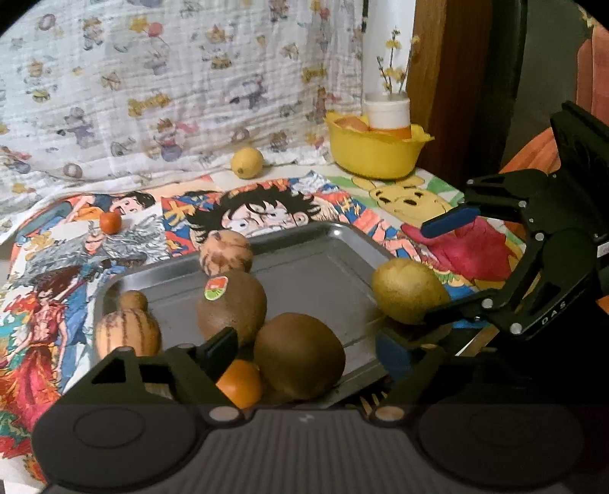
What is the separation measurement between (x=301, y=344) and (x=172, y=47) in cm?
46.3

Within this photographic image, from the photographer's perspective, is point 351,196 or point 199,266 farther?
point 351,196

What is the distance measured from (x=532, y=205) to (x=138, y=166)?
527mm

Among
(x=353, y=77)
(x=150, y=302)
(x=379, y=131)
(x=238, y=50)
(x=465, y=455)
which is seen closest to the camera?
(x=465, y=455)

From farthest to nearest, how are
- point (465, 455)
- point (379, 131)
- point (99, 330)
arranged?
point (379, 131) > point (99, 330) > point (465, 455)

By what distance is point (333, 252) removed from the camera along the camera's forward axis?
1.050 ft

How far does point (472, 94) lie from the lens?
49.0 cm

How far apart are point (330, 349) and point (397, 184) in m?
0.42

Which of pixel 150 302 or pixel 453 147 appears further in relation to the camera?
pixel 453 147

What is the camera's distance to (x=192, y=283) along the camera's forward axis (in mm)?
264

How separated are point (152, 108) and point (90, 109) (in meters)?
0.11

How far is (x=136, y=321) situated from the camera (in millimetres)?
168

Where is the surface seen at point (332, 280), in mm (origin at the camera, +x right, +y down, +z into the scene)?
(25, 16, 284)

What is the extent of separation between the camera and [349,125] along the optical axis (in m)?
0.46

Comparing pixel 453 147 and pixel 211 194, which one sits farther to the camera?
pixel 453 147

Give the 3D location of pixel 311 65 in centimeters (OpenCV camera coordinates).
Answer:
(0.8, -37.8, 44.1)

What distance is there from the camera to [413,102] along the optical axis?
0.50m

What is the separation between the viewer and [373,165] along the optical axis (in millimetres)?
474

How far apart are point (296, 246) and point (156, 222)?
0.20 meters

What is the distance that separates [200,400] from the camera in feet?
0.21

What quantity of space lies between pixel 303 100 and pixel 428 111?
0.26 m

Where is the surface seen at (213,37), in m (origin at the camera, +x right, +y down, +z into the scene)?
(-0.153, -0.368, 0.328)

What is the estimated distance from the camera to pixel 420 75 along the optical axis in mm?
463
